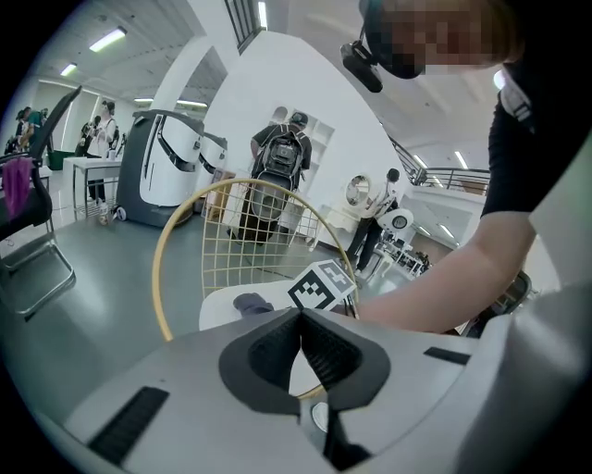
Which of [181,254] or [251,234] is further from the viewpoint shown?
[251,234]

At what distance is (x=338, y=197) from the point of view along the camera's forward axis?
7.470ft

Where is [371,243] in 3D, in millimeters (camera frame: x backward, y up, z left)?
(-2071, -95, -1165)

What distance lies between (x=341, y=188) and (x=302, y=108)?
141.2 cm

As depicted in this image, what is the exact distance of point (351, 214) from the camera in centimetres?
242.7

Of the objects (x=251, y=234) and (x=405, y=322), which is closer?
(x=405, y=322)

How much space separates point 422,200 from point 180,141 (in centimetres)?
558.9

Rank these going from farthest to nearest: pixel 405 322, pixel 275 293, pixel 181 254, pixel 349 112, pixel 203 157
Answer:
pixel 349 112 → pixel 203 157 → pixel 181 254 → pixel 275 293 → pixel 405 322

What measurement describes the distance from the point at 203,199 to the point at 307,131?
1.756 m

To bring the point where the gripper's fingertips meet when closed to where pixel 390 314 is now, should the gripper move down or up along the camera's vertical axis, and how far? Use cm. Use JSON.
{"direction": "down", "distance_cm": 5.8}

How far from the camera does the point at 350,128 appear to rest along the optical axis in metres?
1.854

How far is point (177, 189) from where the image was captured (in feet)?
3.285

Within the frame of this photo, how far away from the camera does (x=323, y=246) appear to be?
2450 mm

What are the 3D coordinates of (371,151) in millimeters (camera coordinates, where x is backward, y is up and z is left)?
(-2045, 1511, -1278)

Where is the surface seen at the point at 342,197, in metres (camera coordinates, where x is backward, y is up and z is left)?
(-2.288, 0.693, -0.767)

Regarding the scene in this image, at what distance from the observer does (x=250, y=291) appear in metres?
0.382

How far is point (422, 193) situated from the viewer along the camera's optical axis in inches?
136.07

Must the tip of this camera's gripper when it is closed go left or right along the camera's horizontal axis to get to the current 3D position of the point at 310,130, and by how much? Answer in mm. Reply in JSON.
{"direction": "right", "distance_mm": 176}

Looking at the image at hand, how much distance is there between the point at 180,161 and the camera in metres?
0.921

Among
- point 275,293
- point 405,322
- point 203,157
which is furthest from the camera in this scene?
point 203,157

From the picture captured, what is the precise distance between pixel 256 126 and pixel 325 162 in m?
1.182

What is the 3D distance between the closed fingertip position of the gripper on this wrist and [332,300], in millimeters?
75

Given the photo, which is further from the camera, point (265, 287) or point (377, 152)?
point (377, 152)

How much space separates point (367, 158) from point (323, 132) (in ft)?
2.933

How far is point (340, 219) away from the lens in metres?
2.029

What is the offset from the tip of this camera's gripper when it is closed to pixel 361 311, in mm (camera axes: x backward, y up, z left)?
(-78, -58, -88)

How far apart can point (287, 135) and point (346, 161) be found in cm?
134.8
